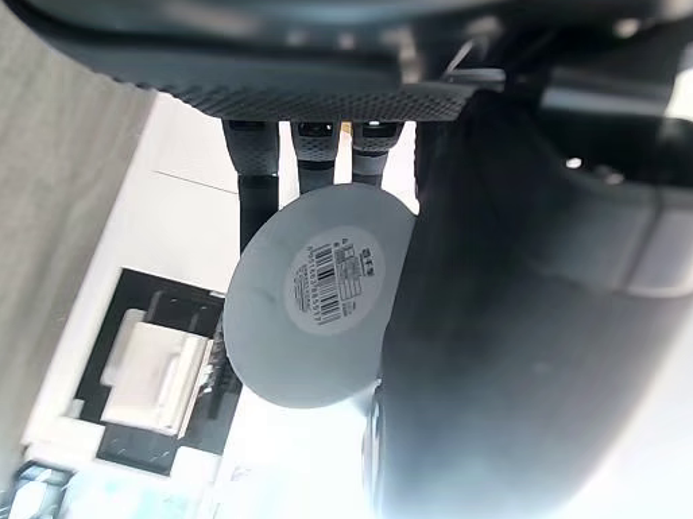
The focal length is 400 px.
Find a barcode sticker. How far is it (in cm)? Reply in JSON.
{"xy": [335, 275], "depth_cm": 11.3}
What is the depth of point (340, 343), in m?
0.105
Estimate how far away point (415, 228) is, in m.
0.066
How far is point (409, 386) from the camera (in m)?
0.064
